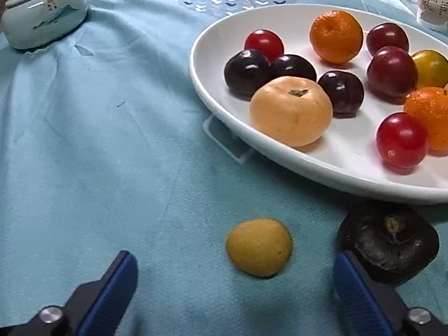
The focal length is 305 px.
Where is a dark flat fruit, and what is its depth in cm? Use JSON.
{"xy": [389, 243], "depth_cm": 11.6}
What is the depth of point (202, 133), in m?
0.19
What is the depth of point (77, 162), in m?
0.18
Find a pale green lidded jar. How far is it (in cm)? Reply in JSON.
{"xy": [43, 10], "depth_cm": 30.1}
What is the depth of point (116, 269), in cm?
9.7
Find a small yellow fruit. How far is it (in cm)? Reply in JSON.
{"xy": [258, 247], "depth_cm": 12.0}
